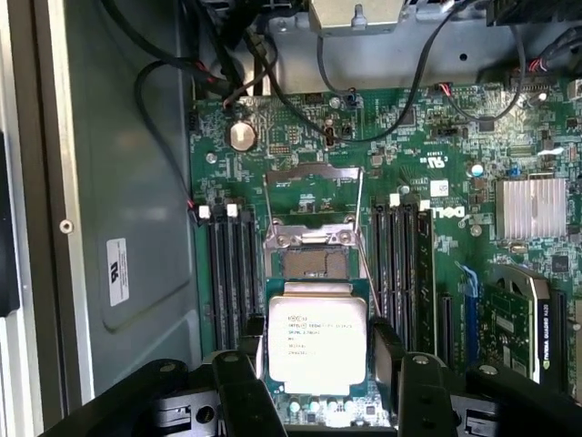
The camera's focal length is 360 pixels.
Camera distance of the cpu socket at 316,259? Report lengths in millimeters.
around 268 mm

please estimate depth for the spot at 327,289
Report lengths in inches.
around 5.9 in

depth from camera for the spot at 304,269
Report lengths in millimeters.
around 270 mm

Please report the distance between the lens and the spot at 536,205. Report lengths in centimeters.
around 25.1 cm

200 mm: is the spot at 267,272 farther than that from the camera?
yes

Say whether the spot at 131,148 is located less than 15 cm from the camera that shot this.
no

